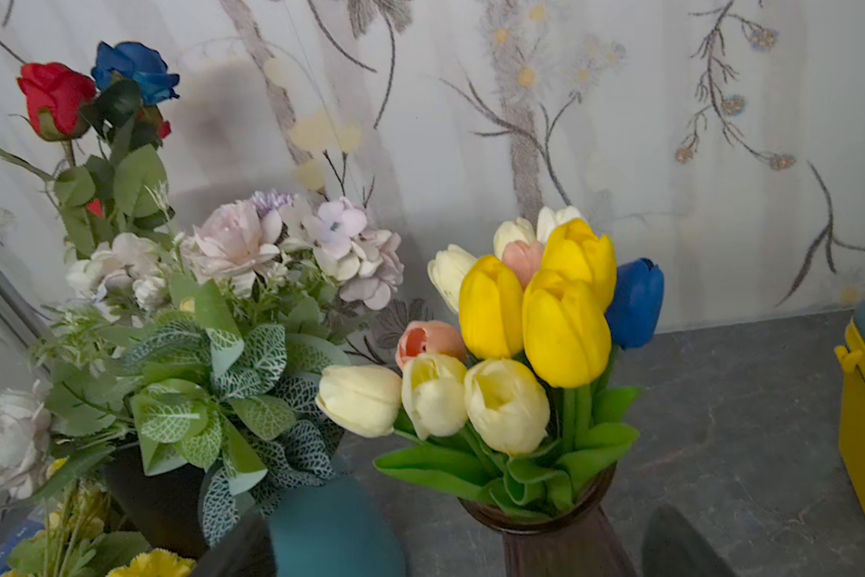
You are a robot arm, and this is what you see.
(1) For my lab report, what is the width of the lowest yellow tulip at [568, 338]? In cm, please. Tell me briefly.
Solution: The lowest yellow tulip at [568, 338] is roughly 3.5 centimetres across.
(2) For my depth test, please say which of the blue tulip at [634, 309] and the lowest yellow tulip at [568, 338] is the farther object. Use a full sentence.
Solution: Between the blue tulip at [634, 309] and the lowest yellow tulip at [568, 338], the one lying at greater depth is the blue tulip.
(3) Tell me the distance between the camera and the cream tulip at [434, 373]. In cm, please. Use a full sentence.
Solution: The scene depth at the cream tulip at [434, 373] is 22.8 centimetres.
